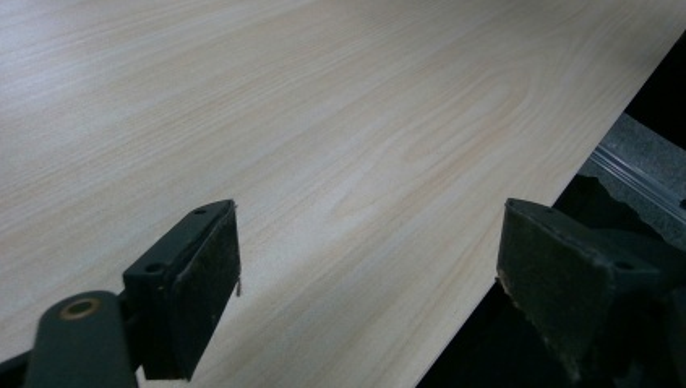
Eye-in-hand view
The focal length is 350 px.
Query: how much farther is the spot at pixel (511, 145) compared to the spot at pixel (469, 210)
(Unit: cm)
Result: It's 3.1 centimeters deeper.
Query: Depth comparison between the spot at pixel (422, 158) and the spot at pixel (119, 281): which is farther?
Result: It would be the spot at pixel (422, 158).
Query: What's the depth to the spot at pixel (180, 203) (cm)?
Result: Looks like 14.1 centimeters.
Query: How much is the distance from the spot at pixel (240, 224) to the spot at pixel (469, 210) (cm)?
Result: 10.5 centimeters or so.
Query: How far away does the spot at pixel (77, 75) sit from the point where this was shot (cm)?
Result: 16.5 centimeters, roughly.
